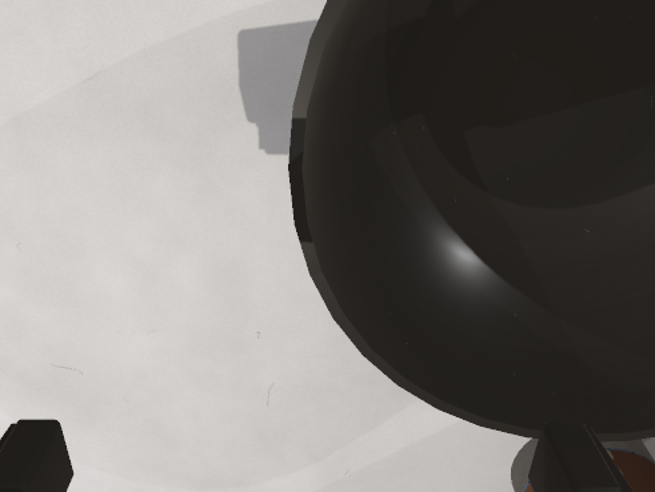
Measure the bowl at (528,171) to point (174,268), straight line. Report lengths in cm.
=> 12.6 centimeters
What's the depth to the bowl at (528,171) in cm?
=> 18.3 centimeters
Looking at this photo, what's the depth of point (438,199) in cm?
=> 18.4 centimeters
